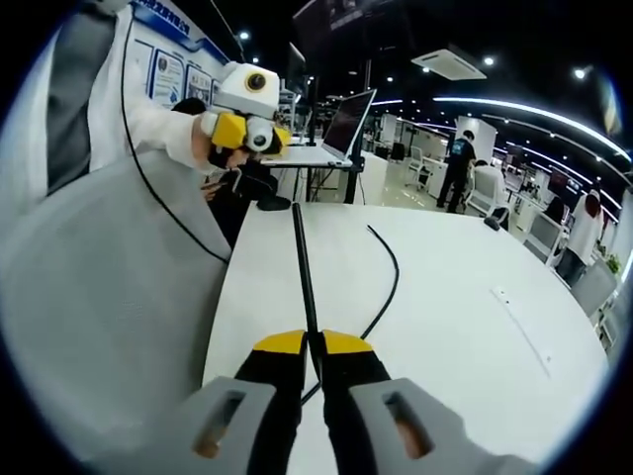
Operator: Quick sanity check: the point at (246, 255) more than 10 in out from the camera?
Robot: Yes.
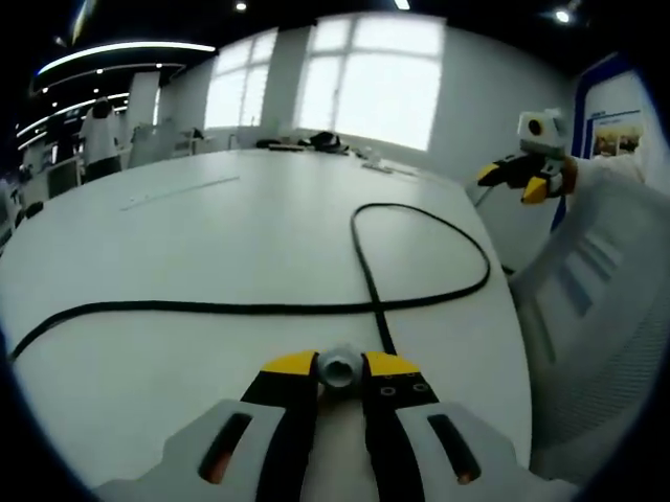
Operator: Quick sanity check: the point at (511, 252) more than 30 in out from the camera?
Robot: Yes.
